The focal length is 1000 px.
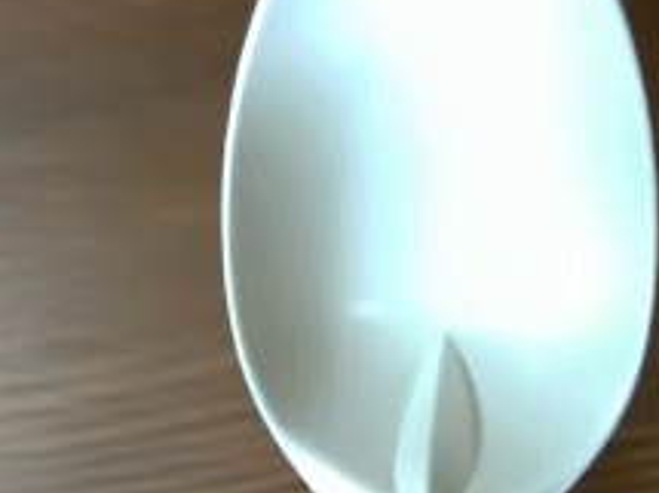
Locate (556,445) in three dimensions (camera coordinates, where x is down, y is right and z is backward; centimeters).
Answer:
(1.7, 2.0, -8.4)

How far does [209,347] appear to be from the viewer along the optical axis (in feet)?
0.36

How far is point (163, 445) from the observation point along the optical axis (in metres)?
0.11

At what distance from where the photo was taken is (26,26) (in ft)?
0.37

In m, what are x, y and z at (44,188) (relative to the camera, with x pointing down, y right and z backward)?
(-0.006, -0.031, -0.114)

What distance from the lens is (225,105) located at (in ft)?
0.36

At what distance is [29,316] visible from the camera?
11.5 centimetres

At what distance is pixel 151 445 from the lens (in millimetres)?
112

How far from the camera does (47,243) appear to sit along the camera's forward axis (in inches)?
4.49

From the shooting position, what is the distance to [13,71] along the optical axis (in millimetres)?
114

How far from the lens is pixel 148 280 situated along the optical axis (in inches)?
4.39
